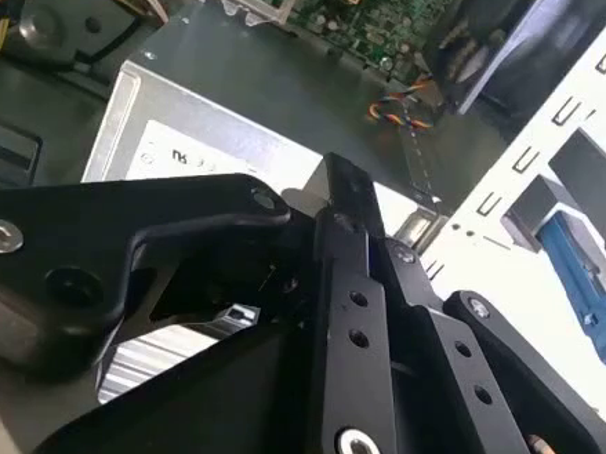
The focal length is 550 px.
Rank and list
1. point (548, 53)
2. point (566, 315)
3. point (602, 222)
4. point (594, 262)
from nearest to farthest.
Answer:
point (548, 53)
point (602, 222)
point (594, 262)
point (566, 315)

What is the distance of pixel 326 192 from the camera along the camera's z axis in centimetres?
14.0

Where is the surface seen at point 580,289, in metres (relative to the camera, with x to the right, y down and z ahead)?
(0.165, 0.037, 0.319)

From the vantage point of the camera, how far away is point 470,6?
252mm

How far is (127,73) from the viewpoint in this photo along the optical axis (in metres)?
0.20

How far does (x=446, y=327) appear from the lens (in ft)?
0.32

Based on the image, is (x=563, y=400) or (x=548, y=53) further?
(x=548, y=53)

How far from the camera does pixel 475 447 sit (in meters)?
0.07

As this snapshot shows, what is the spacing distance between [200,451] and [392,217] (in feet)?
0.59

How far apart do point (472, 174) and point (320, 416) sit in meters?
0.18

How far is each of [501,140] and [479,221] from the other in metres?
0.03

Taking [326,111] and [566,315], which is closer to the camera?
[326,111]

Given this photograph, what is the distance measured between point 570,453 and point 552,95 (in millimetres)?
135

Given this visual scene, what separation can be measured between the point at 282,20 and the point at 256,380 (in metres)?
0.26

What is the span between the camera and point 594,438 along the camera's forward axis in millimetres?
86

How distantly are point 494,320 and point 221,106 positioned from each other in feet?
0.45

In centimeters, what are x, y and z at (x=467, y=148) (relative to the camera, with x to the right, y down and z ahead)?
(7.6, -3.7, 25.0)

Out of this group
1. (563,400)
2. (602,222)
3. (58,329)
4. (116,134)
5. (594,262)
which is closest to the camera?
(58,329)

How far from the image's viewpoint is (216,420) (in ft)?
0.22

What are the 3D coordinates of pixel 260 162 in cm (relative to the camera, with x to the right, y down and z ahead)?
(-1.7, -2.7, 22.3)

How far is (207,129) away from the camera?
0.21 metres

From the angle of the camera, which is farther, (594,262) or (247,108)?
(594,262)

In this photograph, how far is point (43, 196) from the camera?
83mm
